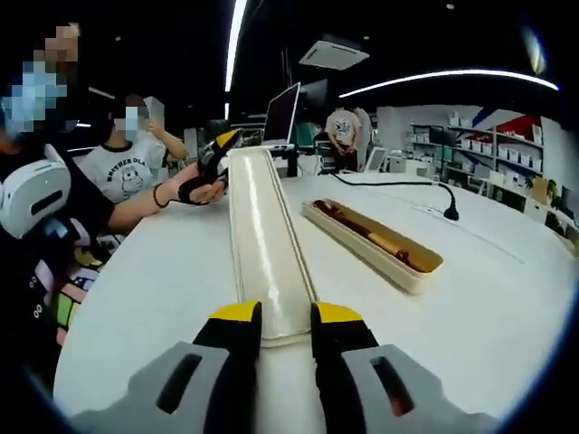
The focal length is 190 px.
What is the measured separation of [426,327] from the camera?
9.7 cm

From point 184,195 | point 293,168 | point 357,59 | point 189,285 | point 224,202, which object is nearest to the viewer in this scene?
point 189,285

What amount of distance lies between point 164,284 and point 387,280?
22.0cm

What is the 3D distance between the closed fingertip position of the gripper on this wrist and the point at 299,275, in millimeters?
19

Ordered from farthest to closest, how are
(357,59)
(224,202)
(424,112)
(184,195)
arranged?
(424,112) → (357,59) → (224,202) → (184,195)

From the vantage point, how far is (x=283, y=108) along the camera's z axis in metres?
0.668

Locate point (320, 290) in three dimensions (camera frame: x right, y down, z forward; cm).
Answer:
(3.0, 6.4, 15.5)

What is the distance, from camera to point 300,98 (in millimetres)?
1731

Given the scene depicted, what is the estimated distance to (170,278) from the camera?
164 mm

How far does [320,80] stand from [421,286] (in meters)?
2.021

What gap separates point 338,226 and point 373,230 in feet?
0.144

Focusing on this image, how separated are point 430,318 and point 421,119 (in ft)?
18.438

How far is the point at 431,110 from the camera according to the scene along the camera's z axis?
3249 millimetres

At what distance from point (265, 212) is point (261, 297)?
0.288ft

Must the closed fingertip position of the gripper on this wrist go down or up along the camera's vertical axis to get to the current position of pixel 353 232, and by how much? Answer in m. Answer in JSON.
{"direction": "up", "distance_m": 0.037}

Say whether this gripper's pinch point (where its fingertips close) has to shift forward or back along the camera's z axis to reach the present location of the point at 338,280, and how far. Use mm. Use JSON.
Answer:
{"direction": "forward", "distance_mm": 38}

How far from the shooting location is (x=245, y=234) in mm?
172

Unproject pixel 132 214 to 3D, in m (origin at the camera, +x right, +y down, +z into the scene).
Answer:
(-0.353, -0.004, 0.334)

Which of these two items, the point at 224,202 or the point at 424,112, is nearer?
the point at 224,202

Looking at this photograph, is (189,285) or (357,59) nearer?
(189,285)

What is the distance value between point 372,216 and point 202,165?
0.313 metres

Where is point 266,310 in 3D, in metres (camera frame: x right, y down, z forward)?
(-0.014, 0.065, 0.120)

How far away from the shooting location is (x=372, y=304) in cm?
13.3

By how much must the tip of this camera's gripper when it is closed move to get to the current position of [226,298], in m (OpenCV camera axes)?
(-0.062, 0.015, 0.018)

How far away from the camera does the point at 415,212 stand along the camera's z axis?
327mm

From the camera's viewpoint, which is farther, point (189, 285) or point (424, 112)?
point (424, 112)

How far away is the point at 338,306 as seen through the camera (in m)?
0.097
